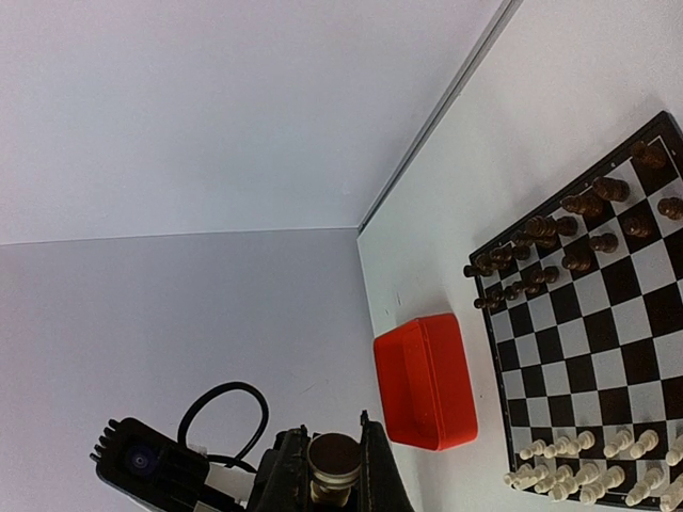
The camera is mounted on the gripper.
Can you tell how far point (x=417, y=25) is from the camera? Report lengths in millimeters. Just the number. 374
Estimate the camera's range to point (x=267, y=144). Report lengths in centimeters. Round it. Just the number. 55
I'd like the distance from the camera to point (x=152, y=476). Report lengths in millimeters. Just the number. 134
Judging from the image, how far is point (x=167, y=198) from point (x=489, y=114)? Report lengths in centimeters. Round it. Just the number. 56
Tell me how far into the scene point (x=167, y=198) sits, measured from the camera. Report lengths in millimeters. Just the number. 641
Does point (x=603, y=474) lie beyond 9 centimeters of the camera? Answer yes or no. Yes
